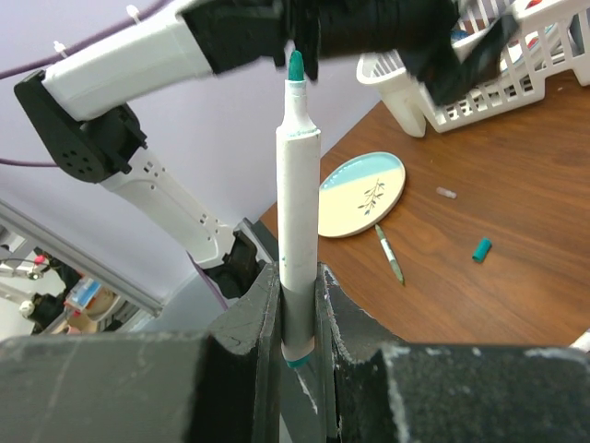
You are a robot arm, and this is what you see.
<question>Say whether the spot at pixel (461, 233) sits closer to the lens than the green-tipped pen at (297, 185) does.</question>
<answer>Nope.</answer>
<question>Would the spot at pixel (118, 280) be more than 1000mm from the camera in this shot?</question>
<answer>Nope.</answer>
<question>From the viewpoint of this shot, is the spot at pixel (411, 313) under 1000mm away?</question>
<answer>Yep.</answer>
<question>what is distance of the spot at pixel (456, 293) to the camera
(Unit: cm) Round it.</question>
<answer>Depth: 45cm.</answer>
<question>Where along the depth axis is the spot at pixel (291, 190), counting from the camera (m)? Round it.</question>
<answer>Somewhere near 0.11m.</answer>
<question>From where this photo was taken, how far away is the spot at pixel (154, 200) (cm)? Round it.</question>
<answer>That's 47cm.</answer>
